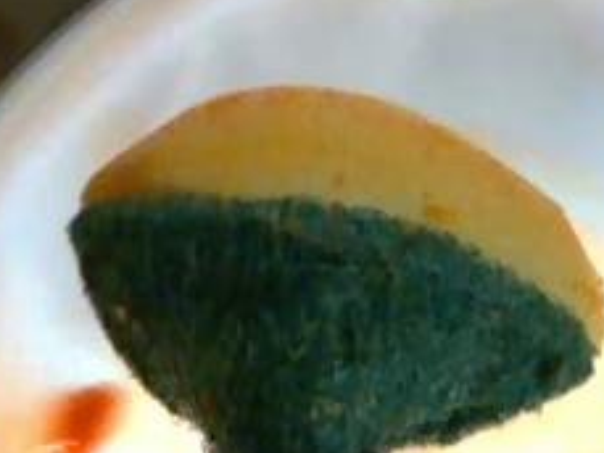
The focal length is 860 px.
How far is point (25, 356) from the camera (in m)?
0.12
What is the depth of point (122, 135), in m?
0.12
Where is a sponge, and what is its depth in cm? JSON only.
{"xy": [328, 306], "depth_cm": 7.3}
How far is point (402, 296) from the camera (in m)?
0.07
